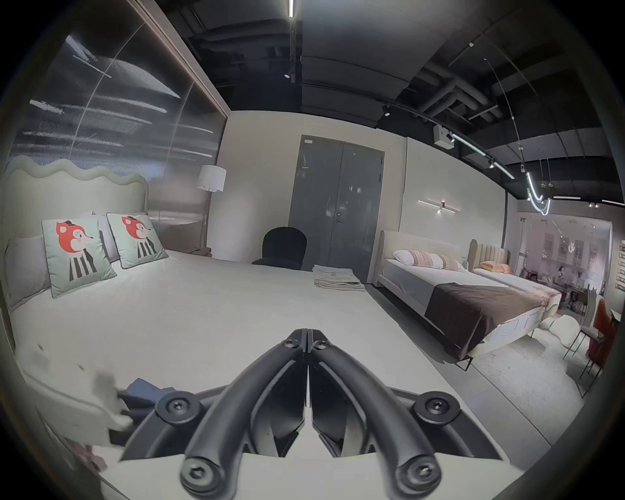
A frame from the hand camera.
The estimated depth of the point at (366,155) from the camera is two hundred seventy-seven centimetres.
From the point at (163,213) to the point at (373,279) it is three hundred twenty centimetres.
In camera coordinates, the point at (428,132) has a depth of two hundred seventy-seven centimetres.
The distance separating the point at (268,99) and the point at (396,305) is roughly three hundred eighty-six centimetres.
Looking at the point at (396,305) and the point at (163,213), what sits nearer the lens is the point at (163,213).
